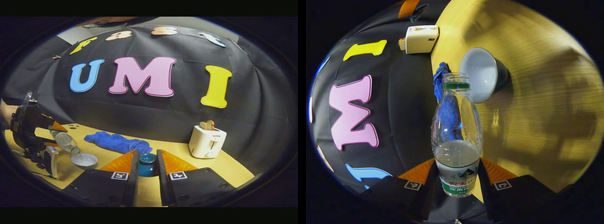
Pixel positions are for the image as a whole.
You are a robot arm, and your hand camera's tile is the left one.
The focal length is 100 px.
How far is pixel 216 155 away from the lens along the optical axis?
335 mm

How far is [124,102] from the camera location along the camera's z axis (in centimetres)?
58.6

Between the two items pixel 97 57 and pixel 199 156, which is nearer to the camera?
pixel 199 156

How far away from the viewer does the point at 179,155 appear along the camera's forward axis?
40.7 centimetres

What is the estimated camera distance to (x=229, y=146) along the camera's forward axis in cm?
46.8

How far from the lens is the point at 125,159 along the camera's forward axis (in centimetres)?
10.5

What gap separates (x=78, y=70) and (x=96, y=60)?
0.629 feet

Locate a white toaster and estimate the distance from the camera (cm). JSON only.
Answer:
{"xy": [207, 141], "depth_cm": 33.3}

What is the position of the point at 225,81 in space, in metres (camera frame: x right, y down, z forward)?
(0.456, -0.209, 0.436)

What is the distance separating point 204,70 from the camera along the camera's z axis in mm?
472

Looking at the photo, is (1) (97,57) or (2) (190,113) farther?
(1) (97,57)

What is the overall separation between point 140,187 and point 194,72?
633 millimetres

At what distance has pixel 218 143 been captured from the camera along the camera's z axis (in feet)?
1.051

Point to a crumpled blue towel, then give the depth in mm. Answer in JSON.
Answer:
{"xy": [117, 143], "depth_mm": 458}

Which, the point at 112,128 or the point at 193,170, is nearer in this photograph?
the point at 193,170

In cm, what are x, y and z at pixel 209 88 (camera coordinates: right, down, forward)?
(34.0, -15.3, 47.2)

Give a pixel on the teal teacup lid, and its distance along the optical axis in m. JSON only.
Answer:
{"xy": [147, 166], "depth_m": 0.110}

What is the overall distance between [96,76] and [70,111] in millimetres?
446

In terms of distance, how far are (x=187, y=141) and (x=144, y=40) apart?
84.7 centimetres

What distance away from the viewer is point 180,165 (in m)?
0.087
